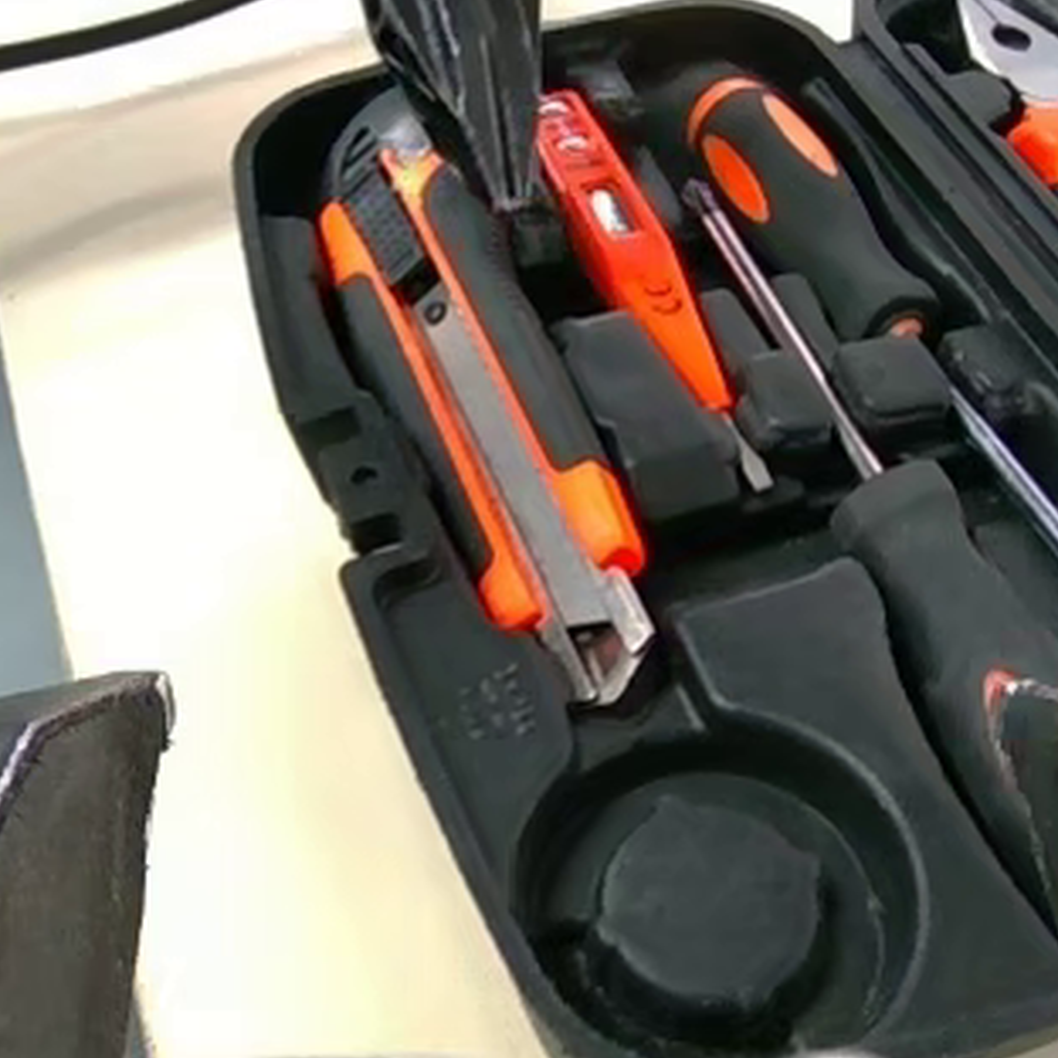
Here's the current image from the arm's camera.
The handle at (771, 167) is approximately 0.9 inches in width.
By my estimate, the handle at (771, 167) is 11.1 inches from the camera.
